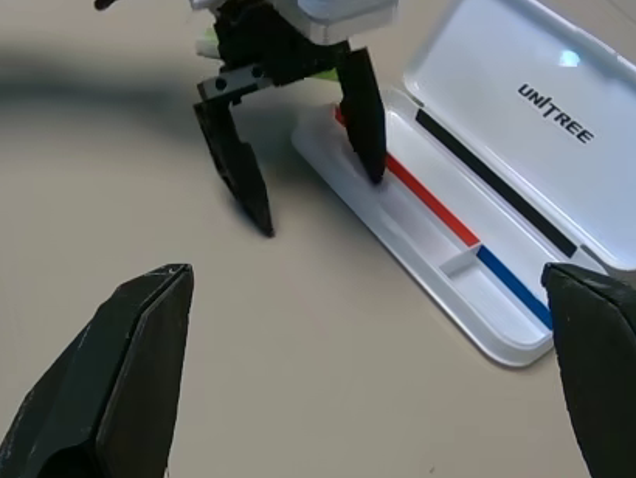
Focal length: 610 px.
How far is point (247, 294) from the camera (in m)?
0.291
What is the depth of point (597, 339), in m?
0.101
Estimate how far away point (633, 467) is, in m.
0.087
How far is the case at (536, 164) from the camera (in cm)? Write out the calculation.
Physical size ≈ 18.7 cm
Opposite edges: (425, 42), (632, 270)
Size in pixels = √((632 - 425)² + (270 - 42)²) = 308 px
Depth = focal length · physical size / size in pixels = 610 · 18.7 / 308 = 37.0 cm
